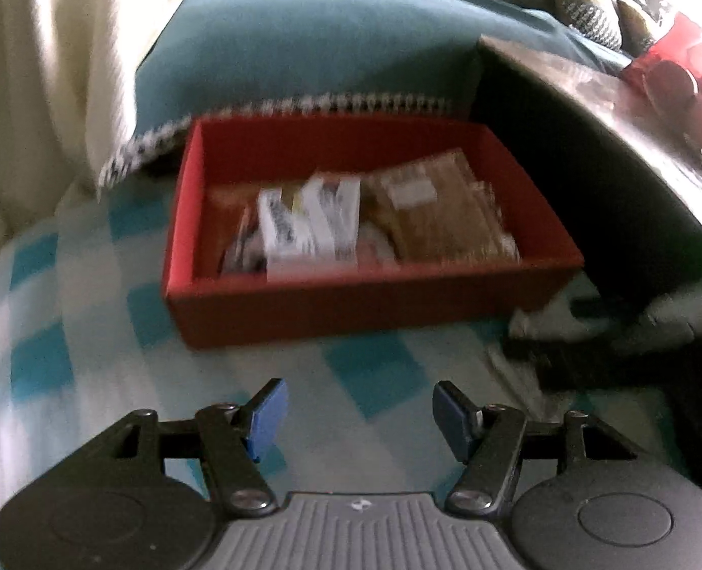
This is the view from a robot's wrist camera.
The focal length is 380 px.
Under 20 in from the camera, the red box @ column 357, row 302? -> yes
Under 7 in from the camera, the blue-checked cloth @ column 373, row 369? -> no
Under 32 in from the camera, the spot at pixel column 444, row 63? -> yes
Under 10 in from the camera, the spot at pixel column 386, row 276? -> yes
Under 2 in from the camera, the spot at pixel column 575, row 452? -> no
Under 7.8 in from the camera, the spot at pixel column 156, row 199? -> no
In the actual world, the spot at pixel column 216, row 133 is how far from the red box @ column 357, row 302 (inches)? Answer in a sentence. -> The spot at pixel column 216, row 133 and the red box @ column 357, row 302 are 7.9 in apart.
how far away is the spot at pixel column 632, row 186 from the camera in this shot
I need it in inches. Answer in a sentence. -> Seen from the camera, the spot at pixel column 632, row 186 lies at a depth of 10.0 in.
